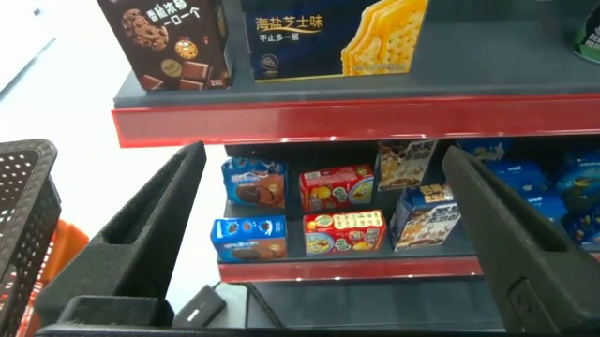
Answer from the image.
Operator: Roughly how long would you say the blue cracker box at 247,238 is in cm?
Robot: 12.9 centimeters
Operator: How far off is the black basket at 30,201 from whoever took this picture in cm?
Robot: 29.0 centimeters
